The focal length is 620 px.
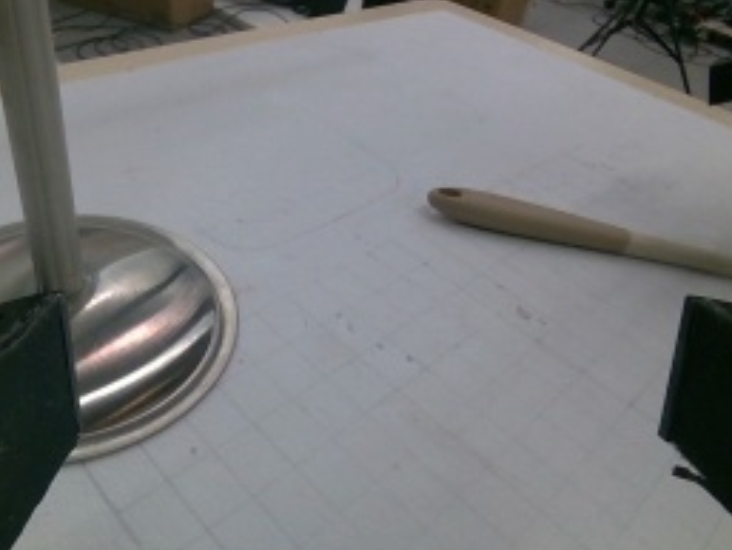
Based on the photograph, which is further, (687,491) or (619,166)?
(619,166)

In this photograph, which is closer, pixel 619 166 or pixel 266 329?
pixel 266 329

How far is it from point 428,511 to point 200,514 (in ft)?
0.27

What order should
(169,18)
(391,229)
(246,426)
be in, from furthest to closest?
(169,18), (391,229), (246,426)

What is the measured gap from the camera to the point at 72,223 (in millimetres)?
230

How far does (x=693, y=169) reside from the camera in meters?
0.50

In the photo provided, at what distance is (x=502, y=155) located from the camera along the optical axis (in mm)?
455

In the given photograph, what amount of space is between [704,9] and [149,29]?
2.84m

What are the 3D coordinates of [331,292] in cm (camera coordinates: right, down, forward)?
(-1.8, 0.8, 30.5)

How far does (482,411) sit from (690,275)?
18.9 centimetres

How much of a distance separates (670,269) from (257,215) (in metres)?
0.24

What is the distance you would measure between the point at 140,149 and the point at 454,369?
0.773 ft

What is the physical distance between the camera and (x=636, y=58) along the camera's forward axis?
282.3 centimetres

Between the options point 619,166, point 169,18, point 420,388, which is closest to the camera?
point 420,388

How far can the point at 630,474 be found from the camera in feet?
0.84

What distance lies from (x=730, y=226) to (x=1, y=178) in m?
0.46

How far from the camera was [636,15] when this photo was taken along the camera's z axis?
2806 mm

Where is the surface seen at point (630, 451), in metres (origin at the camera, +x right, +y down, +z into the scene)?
(0.108, 0.073, 0.264)

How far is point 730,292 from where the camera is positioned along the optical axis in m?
0.37

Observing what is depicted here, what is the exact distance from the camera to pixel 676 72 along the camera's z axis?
2.76m

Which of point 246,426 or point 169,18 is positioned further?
point 169,18

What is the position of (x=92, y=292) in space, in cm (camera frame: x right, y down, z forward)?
(-12.2, 0.8, 26.4)

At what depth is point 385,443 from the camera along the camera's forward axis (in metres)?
0.24
